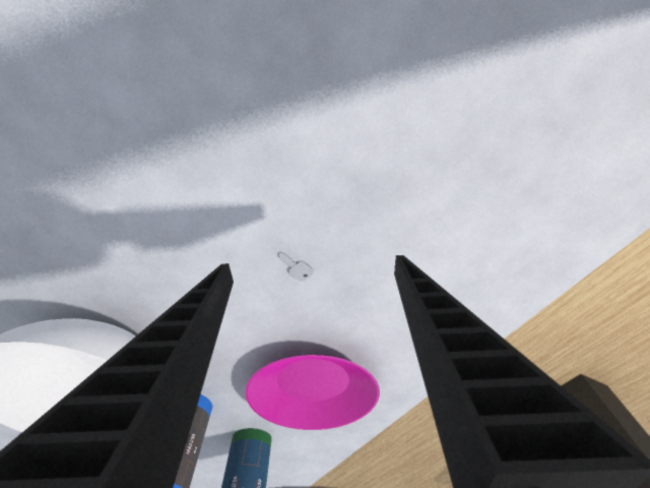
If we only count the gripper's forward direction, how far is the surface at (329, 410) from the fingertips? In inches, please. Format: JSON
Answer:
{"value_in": 3.7}
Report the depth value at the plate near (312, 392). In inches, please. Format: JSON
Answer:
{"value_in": 15.7}
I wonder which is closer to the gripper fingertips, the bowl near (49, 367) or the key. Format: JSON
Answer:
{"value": "key"}
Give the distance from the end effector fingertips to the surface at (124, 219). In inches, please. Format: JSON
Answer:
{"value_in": 7.4}
